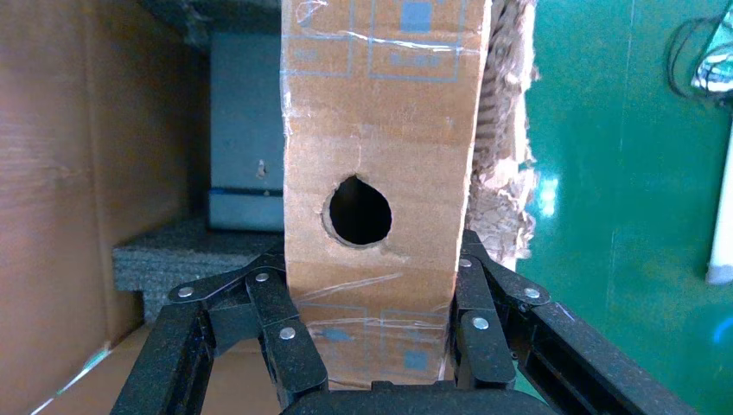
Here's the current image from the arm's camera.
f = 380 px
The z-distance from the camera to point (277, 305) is 9.8 centimetres.
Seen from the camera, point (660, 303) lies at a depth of 43.9 centimetres.
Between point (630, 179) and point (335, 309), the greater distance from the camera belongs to point (630, 179).
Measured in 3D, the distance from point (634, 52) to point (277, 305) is 43.0 centimetres.
